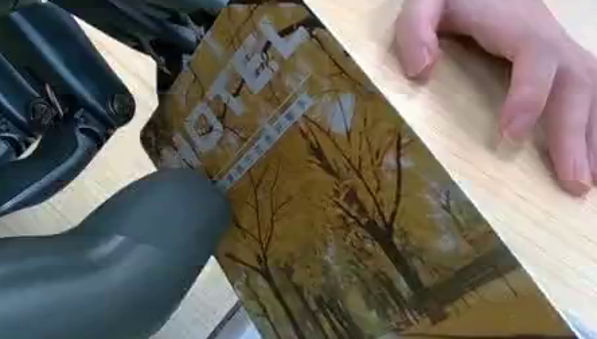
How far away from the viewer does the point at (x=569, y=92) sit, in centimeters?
28.3 centimeters
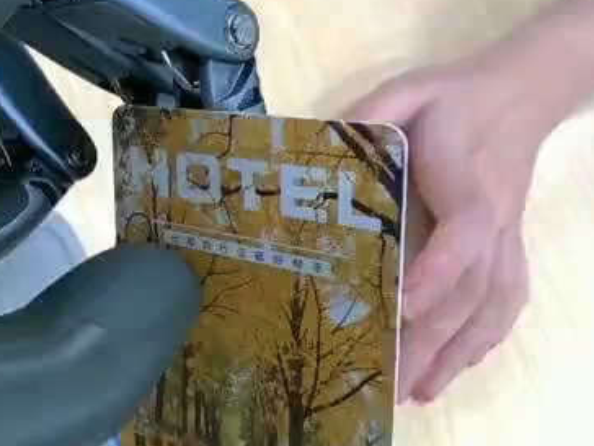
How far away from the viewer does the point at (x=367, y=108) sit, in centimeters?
30.2 centimeters
